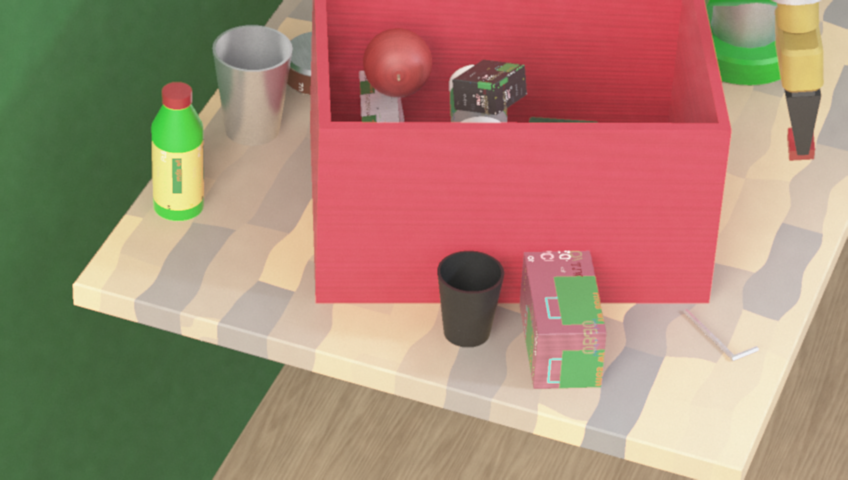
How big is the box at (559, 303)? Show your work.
Physical size ≈ 14.2 cm
Edges: (551, 252), (574, 387)
Size in the image = √((574 - 551)² + (387 - 252)²) = 137 px
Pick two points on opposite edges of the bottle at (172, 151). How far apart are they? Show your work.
Physical size ≈ 5.2 cm
Edges: (152, 151), (203, 151)
Size in the image = 203 - 152 = 51 px
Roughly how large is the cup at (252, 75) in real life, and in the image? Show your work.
Physical size ≈ 12.8 cm
Edges: (252, 25), (252, 145)
Size in the image = 145 - 25 = 120 px
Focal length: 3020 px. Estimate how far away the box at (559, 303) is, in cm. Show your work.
Depth = focal length × physical size / size in the image = 3020 × 14.2 / 137 = 313.0 cm
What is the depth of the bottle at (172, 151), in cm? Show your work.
Depth = focal length × physical size / size in the image = 3020 × 5.2 / 51 = 307.9 cm
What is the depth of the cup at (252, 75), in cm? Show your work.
Depth = focal length × physical size / size in the image = 3020 × 12.8 / 120 = 322.1 cm
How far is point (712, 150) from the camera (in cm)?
294.2
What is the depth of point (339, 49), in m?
3.199
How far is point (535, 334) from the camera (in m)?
2.928
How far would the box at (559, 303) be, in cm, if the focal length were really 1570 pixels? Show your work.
Depth = focal length × physical size / size in the image = 1570 × 14.2 / 137 = 162.7 cm
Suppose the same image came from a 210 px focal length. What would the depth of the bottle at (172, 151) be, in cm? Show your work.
Depth = focal length × physical size / size in the image = 210 × 5.2 / 51 = 21.4 cm
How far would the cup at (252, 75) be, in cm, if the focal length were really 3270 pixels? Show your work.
Depth = focal length × physical size / size in the image = 3270 × 12.8 / 120 = 348.8 cm
